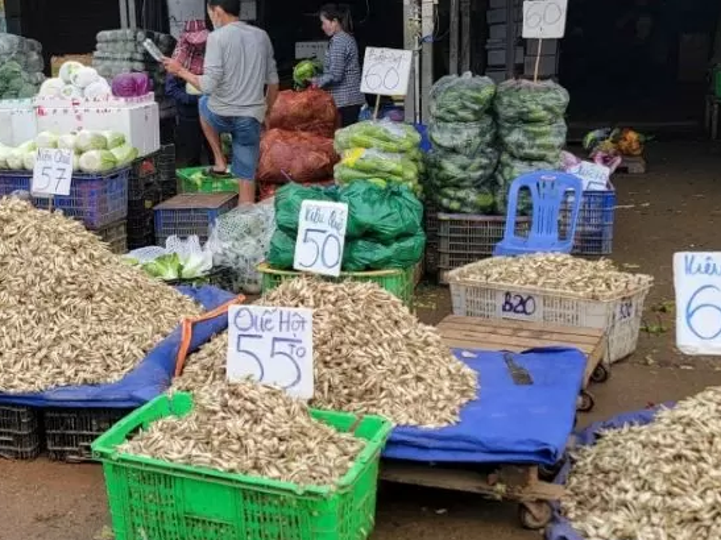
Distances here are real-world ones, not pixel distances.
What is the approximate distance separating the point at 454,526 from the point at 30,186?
450 cm

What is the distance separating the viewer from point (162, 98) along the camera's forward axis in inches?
415

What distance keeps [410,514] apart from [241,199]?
14.2ft

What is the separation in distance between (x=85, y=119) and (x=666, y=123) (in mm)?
11158

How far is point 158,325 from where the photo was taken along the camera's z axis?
4.85 m

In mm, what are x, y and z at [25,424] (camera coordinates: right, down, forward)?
(-1506, 702, 4245)

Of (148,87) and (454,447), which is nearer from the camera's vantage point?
(454,447)

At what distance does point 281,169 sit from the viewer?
26.3 feet

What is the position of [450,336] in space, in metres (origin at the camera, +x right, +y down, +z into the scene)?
(0.45, 0.34, 5.06)

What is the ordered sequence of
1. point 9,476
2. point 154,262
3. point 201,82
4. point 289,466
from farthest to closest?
point 201,82, point 154,262, point 9,476, point 289,466

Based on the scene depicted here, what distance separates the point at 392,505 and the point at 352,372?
551 mm

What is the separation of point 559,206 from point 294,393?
3406 mm

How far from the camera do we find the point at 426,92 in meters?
8.56

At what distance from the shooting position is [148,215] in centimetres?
805

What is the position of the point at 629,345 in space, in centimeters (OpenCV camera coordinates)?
(148, 42, 569)

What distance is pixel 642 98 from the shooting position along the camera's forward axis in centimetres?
1875

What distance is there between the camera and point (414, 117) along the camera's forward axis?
914 centimetres

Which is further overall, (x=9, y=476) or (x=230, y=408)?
(x=9, y=476)

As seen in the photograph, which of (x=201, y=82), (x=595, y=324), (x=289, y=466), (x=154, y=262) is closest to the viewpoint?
(x=289, y=466)

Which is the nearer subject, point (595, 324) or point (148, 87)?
point (595, 324)

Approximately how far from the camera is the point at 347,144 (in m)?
7.08

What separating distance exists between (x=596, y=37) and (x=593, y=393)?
15151mm

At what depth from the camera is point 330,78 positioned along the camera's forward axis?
8.81m
